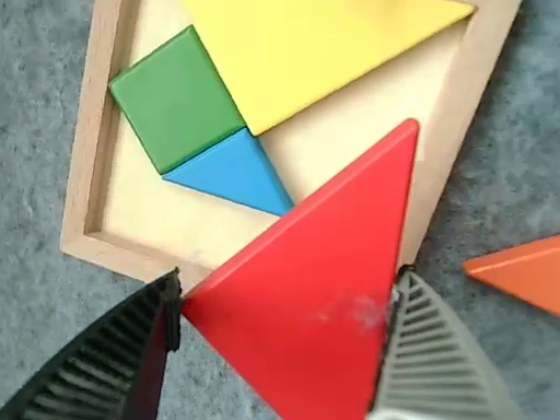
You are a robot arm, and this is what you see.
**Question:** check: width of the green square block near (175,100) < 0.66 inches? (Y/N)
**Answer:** N.

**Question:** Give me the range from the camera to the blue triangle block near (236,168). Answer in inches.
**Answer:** 6.3 inches.

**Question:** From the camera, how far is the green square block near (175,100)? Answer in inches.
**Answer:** 6.3 inches.

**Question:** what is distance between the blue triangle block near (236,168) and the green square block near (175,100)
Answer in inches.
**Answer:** 1.2 inches.

